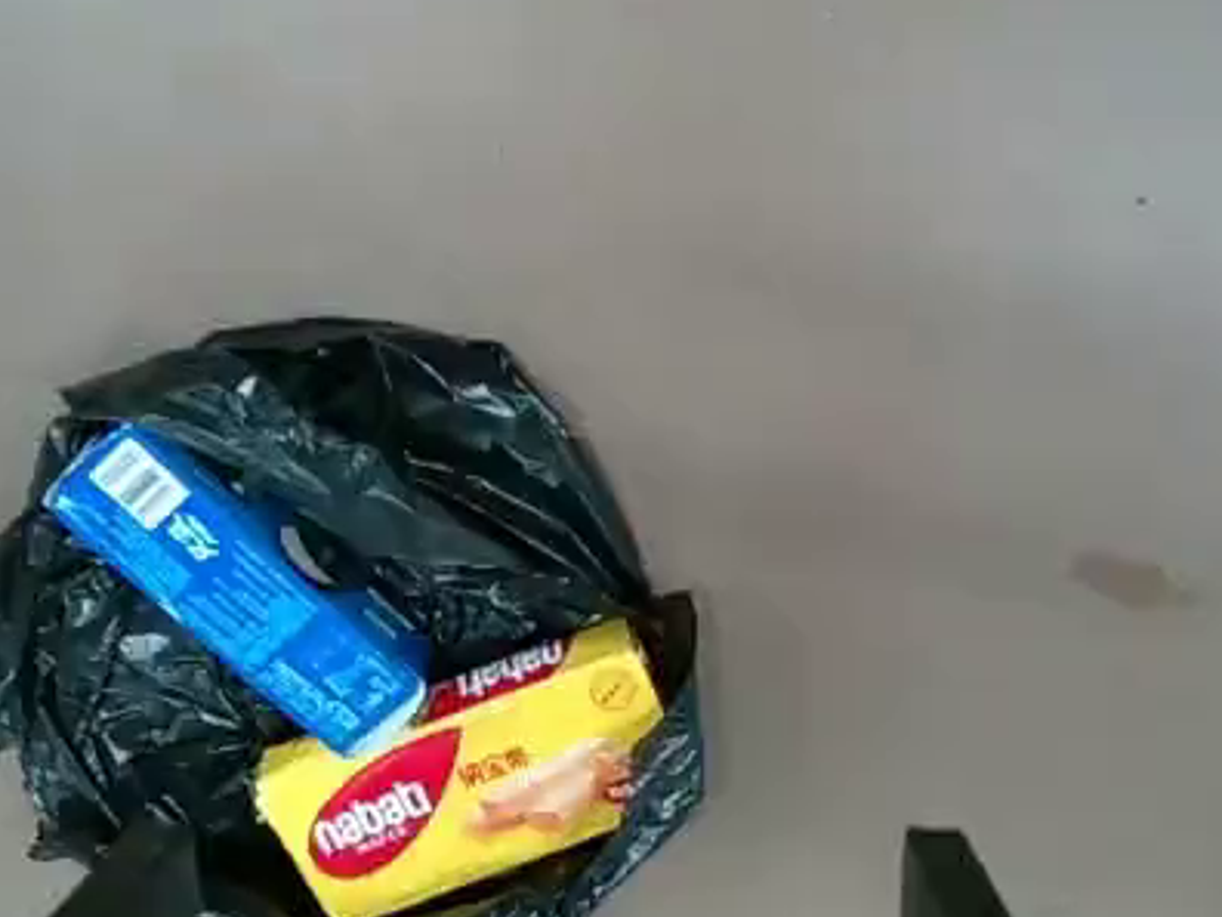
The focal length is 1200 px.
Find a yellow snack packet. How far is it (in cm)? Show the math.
Position in the image: (507, 773)
Edges: (288, 849), (659, 705)
Span in the image = √((659 - 288)² + (849 - 705)²) = 398 px
True span ≈ 19.8 cm
Depth = focal length · true span / span in the image = 1200 · 19.8 / 398 = 59.7 cm
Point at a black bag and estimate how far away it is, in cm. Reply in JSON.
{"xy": [439, 486], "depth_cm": 53.8}
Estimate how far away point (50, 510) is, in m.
0.505
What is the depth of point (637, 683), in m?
0.572
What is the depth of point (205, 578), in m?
0.517
